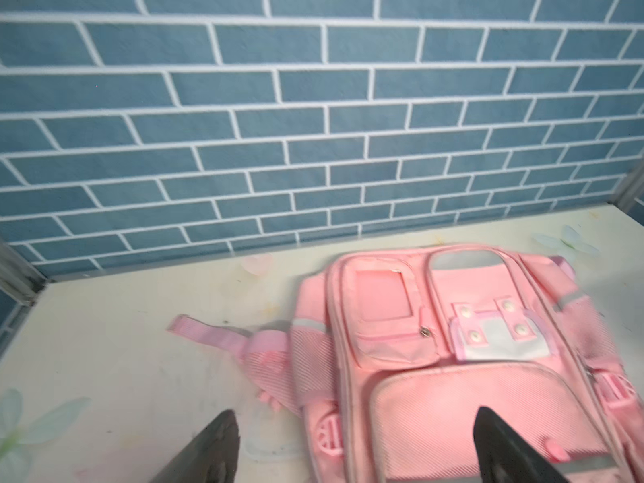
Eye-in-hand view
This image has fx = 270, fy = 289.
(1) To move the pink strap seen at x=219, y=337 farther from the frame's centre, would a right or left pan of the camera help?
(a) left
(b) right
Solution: (b) right
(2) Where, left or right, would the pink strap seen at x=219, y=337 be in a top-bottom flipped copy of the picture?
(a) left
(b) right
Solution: (a) left
